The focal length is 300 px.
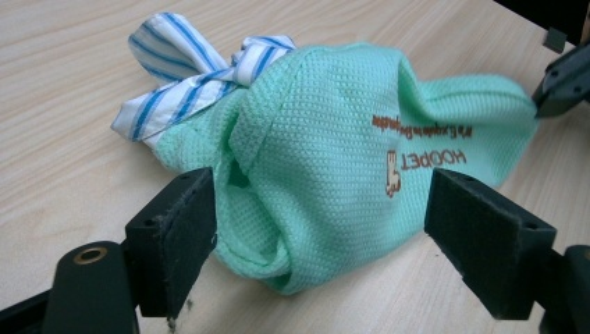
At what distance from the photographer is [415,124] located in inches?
6.75

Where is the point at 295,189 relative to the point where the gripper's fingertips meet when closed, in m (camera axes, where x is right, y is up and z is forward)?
(-0.009, -0.002, 0.013)

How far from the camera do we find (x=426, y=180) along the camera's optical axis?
0.172m

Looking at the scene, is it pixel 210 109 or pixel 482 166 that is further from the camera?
pixel 482 166

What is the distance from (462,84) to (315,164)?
11.5 cm

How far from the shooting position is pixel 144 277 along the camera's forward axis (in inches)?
2.54

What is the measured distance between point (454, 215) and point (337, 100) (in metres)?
0.067

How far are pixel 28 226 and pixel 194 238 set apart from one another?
10.9cm

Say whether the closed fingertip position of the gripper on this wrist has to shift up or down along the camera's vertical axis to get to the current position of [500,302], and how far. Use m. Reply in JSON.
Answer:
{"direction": "down", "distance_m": 0.023}

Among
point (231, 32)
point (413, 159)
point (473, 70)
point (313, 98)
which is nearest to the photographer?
point (313, 98)

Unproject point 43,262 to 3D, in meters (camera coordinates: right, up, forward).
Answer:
(-0.108, -0.041, 0.129)

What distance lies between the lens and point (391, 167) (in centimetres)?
14.6

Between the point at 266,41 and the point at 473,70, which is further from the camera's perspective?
the point at 473,70

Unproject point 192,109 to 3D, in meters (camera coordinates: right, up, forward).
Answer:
(-0.049, 0.028, 0.146)

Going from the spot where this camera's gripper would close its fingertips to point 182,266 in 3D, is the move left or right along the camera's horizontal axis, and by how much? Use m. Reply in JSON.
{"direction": "left", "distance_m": 0.037}

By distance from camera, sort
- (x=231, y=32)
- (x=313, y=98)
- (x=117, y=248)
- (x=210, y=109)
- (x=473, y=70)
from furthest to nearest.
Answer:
(x=473, y=70), (x=231, y=32), (x=210, y=109), (x=313, y=98), (x=117, y=248)

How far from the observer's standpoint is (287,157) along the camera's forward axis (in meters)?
0.122

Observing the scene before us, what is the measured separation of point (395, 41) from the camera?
0.900 ft

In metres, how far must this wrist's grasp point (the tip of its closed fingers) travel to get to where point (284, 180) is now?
0.019

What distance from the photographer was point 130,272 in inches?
2.52

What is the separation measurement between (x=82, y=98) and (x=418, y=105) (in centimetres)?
19.2

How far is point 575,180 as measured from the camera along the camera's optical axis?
22.5 centimetres

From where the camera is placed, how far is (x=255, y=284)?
0.466 ft

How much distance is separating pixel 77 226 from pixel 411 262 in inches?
6.62

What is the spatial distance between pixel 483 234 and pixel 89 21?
26.0 centimetres

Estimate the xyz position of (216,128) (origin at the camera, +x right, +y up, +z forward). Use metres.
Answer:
(-0.036, 0.017, 0.137)

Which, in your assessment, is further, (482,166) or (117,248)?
(482,166)
